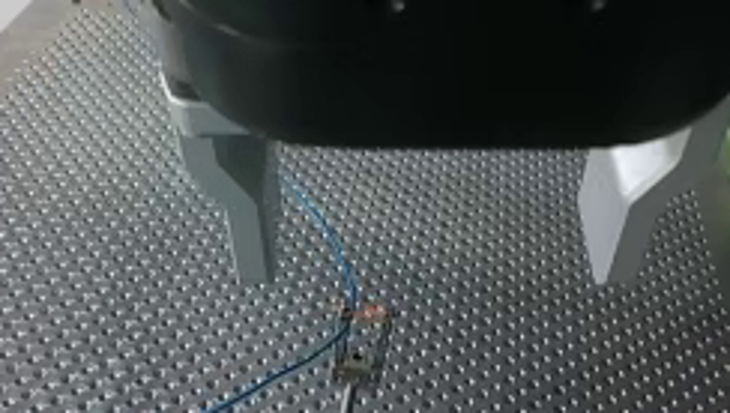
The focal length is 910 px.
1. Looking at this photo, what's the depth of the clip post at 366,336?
about 718 mm
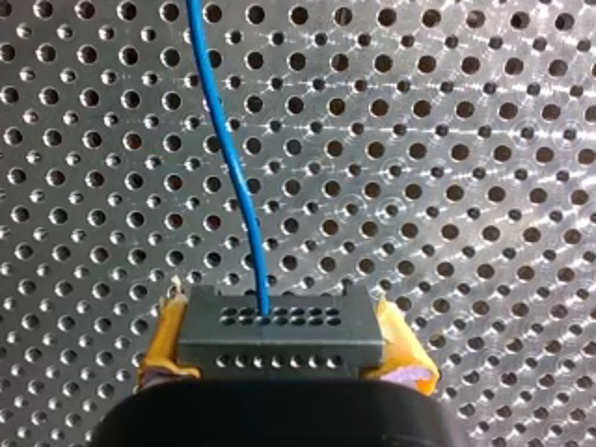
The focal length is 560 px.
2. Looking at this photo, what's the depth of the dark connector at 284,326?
about 114 mm
